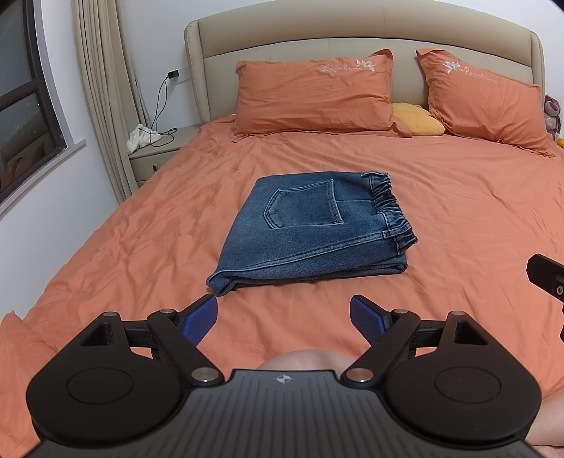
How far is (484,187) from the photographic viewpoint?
1.818 ft

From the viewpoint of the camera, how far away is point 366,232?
0.385 metres

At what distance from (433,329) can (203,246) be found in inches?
17.76

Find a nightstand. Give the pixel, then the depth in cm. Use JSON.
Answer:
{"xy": [158, 147], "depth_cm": 124.8}

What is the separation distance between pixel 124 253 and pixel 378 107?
3.073ft

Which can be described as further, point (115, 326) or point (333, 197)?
point (333, 197)

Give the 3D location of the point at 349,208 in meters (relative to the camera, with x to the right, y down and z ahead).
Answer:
(0.112, -0.045, 0.446)

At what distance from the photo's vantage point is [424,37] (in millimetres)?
835

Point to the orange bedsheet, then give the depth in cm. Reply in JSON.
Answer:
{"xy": [458, 218], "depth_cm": 48.1}

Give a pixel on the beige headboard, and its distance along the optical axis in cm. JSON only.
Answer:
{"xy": [353, 32], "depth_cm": 90.5}

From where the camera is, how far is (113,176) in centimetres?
127.6

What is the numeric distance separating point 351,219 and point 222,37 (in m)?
1.214

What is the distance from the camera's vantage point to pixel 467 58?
80.3 cm

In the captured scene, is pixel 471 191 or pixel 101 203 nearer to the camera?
pixel 471 191

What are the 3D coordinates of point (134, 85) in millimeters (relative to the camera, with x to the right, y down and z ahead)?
(-965, -955, 1276)

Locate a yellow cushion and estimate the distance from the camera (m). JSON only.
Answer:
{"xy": [417, 119], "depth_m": 0.867}

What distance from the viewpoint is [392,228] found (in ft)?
1.273

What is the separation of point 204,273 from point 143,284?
0.392 ft

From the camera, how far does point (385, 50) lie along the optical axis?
0.880 m

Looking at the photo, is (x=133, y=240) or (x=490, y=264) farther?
(x=133, y=240)

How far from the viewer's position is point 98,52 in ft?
2.929
